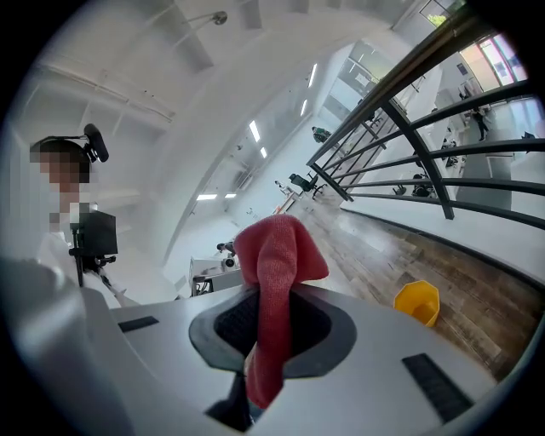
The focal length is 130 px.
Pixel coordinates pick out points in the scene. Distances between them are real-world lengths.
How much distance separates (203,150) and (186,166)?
395 mm

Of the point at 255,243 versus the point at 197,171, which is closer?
the point at 255,243

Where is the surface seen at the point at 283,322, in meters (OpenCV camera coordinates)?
(0.005, 0.069, 0.072)

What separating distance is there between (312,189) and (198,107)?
12.197 feet

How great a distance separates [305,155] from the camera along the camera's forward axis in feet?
17.76

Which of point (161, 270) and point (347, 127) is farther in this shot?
point (161, 270)

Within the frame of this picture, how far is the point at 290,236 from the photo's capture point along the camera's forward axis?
97mm

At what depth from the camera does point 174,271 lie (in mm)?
2476

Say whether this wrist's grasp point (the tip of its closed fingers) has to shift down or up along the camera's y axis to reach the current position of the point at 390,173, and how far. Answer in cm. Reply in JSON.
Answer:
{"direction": "up", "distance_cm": 66.8}

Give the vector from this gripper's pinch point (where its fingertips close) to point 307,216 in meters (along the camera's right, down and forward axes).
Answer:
(0.938, -0.093, 3.483)

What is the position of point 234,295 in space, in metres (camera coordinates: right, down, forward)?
(-0.027, 0.051, 0.076)

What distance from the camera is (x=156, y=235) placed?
2035 mm

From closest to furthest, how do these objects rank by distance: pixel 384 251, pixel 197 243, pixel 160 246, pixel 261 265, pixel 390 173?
pixel 261 265
pixel 384 251
pixel 390 173
pixel 160 246
pixel 197 243

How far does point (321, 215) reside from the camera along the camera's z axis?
9.187ft

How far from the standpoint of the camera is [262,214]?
19.200ft

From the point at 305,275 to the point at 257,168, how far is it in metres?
6.14

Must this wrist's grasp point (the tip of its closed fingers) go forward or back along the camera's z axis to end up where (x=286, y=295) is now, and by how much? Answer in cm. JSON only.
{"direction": "back", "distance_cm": 2.7}

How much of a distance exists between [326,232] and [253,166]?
4825 mm

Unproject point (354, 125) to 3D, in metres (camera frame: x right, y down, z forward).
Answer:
(0.500, -0.583, 0.628)

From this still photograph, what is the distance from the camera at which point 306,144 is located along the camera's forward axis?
5365 mm

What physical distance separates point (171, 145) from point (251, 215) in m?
4.51

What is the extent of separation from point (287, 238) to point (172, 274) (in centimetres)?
355.4

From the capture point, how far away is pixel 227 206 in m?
6.10

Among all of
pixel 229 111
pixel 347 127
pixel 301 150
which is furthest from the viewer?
pixel 301 150

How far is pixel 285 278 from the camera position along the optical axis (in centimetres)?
8.4

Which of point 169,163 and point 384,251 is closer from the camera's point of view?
point 384,251

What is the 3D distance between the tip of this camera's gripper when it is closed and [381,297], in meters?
1.11
